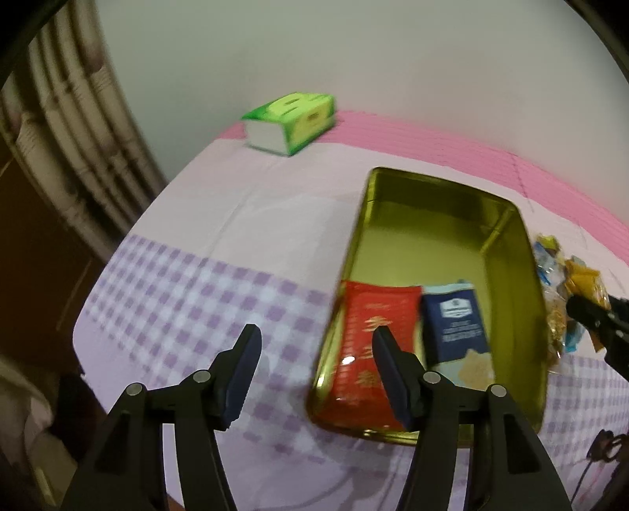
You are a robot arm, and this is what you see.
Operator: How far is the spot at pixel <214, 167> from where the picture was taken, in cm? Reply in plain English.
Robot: Roughly 34.2 cm from the viewpoint.
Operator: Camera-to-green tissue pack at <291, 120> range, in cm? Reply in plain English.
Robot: Approximately 29.4 cm.
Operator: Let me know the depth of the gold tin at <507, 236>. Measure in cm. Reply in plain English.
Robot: Depth: 20.9 cm.
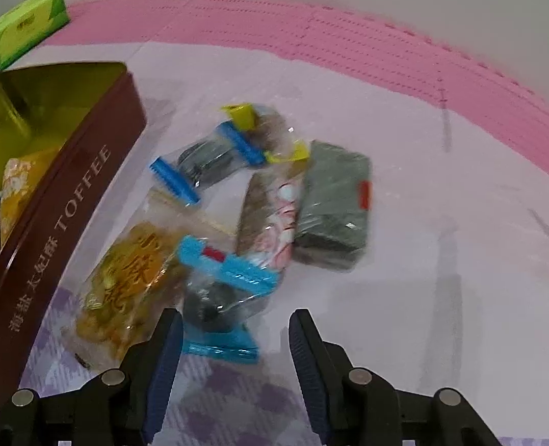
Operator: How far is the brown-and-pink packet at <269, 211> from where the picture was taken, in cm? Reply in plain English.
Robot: Roughly 14.2 cm from the viewpoint.
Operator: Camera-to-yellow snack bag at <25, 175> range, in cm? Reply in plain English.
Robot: Approximately 14.0 cm.
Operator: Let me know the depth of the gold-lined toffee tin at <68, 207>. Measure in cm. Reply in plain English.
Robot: Depth: 14.6 cm.
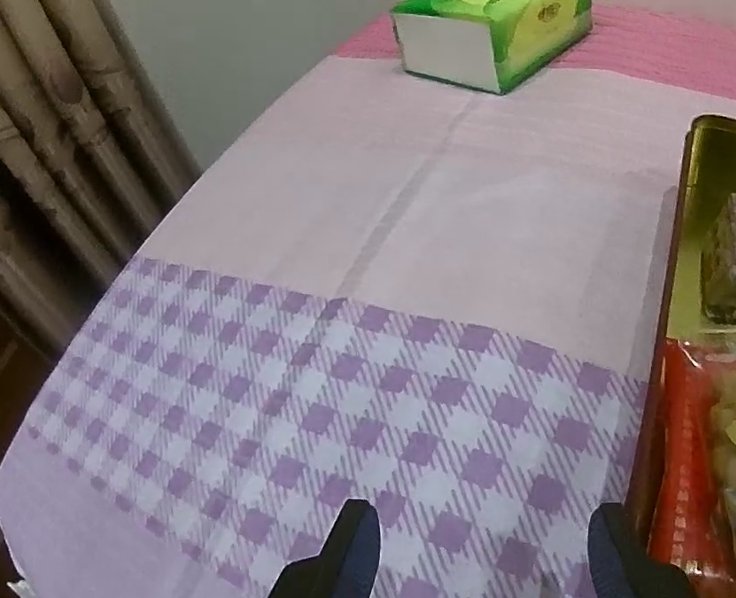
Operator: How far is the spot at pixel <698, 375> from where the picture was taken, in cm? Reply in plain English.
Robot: Roughly 14.8 cm from the viewpoint.
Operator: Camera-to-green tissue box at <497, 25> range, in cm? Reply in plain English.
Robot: Approximately 31.8 cm.
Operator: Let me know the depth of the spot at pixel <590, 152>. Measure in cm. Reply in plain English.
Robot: Depth: 29.1 cm.
